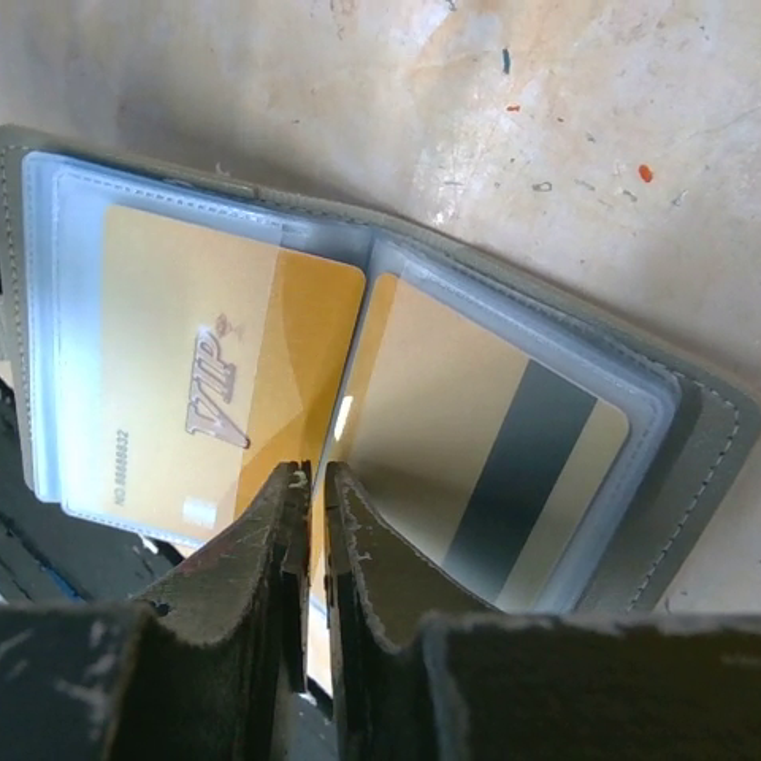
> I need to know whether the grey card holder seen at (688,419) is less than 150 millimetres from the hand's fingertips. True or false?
True.
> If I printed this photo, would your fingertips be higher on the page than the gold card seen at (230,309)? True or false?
False.
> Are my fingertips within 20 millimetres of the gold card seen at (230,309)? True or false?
False.
